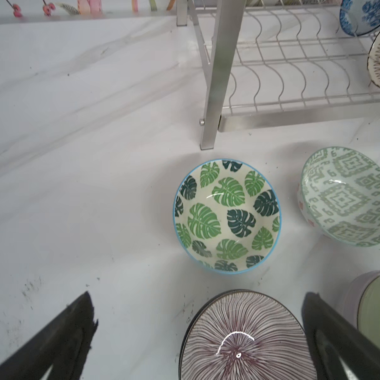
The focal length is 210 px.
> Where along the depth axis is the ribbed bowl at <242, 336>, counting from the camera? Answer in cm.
approximately 22.0 centimeters
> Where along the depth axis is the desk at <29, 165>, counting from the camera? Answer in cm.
approximately 31.0 centimeters
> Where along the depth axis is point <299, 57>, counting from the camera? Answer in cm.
approximately 39.6 centimeters
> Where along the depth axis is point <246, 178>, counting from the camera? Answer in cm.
approximately 26.6 centimeters
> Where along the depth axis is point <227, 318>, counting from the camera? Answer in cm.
approximately 21.5 centimeters
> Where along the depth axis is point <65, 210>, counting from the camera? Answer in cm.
approximately 29.0 centimeters
